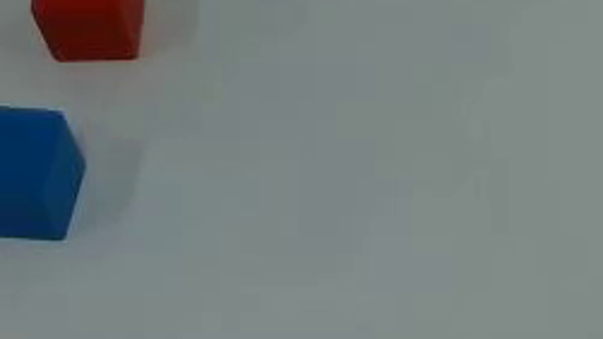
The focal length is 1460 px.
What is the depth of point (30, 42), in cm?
50.7
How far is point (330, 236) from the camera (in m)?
0.46
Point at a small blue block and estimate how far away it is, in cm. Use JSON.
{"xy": [15, 179], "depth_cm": 44.1}
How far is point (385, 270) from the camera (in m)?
0.45
